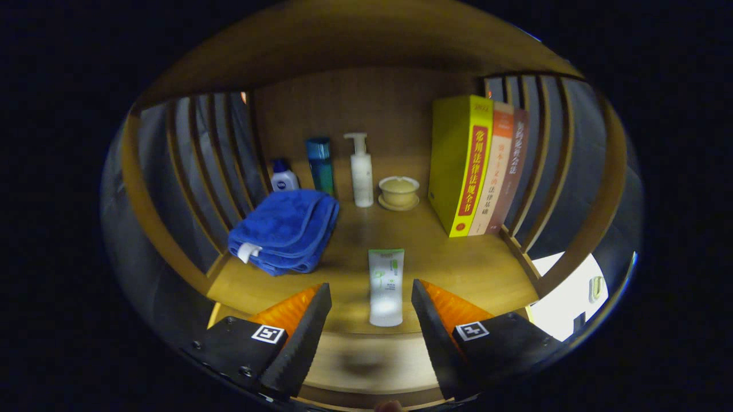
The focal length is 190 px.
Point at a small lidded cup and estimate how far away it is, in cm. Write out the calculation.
Pixel: (398, 192)
Endpoints: (380, 193), (417, 193)
Span in pixels = 417 − 380 = 37 px
True span ≈ 8.0 cm
Distance = focal length × true span / span in pixels = 190 × 8.0 / 37 = 41.1 cm
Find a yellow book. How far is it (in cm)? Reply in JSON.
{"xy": [461, 163], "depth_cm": 25.2}
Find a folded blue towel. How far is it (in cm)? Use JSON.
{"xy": [286, 229], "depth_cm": 27.1}
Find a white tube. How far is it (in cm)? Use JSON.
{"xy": [386, 286], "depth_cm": 22.6}
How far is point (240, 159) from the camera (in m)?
0.332
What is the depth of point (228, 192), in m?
0.296
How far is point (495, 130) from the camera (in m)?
0.201
